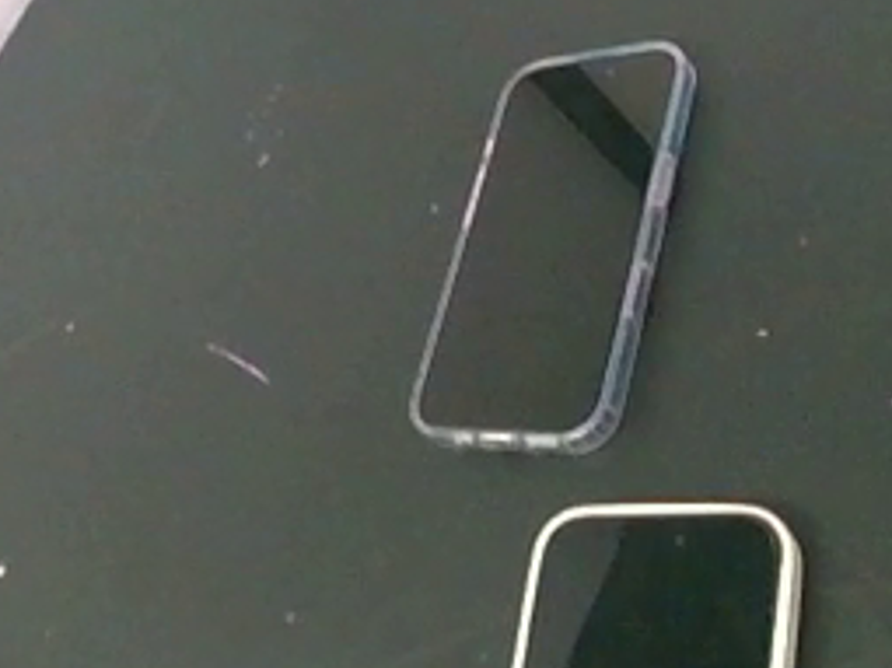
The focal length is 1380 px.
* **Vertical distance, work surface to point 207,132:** 0 mm.
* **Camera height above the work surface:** 340 mm.
